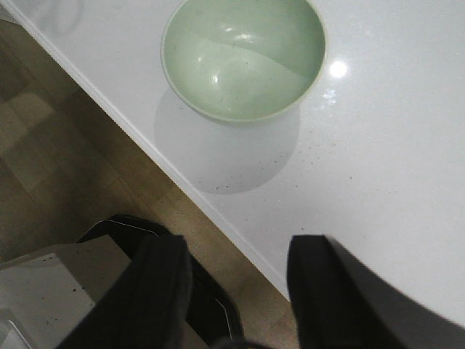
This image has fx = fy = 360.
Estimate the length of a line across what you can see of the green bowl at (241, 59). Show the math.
Real size ≈ 12.7 cm
Edge pixels: (161, 60), (322, 60)
Size in the image = 322 - 161 = 161 px
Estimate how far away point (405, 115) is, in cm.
32.7
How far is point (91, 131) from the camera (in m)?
1.293
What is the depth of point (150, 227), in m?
1.127
